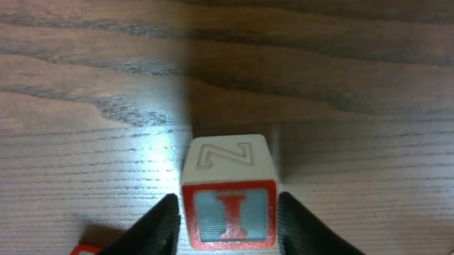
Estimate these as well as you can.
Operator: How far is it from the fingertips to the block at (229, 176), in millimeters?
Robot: 29 mm
